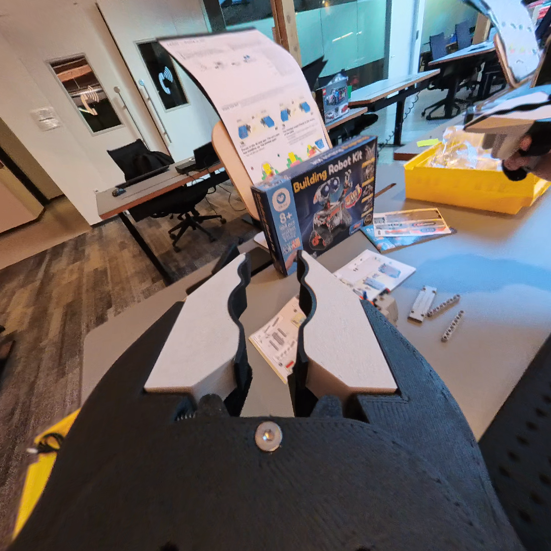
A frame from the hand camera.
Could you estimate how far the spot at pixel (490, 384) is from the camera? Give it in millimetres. 313 mm
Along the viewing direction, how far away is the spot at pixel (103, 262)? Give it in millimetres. 2732 mm
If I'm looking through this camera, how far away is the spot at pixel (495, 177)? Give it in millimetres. 532 mm
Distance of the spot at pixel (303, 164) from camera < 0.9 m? yes
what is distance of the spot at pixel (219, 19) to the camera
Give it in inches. 133.0 in
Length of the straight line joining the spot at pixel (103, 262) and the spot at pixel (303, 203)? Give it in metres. 3.057 m
